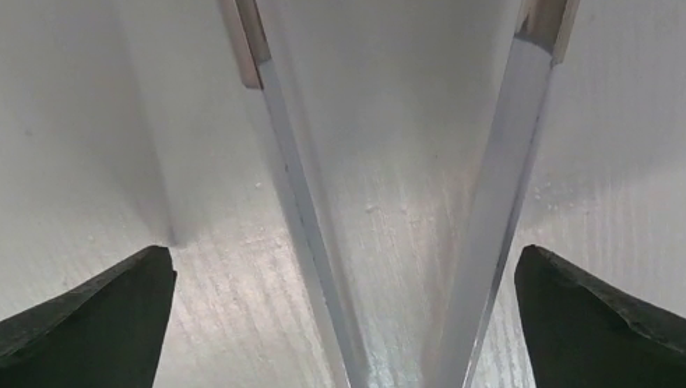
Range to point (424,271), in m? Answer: Roughly 0.164 m
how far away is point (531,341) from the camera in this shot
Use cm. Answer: Roughly 13.9 cm
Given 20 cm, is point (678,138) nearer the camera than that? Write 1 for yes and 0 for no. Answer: 1
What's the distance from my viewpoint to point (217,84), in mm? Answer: Roughly 140 mm
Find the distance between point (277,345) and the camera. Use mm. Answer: Roughly 173 mm
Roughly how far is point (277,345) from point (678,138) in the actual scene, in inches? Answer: Roughly 4.7 in
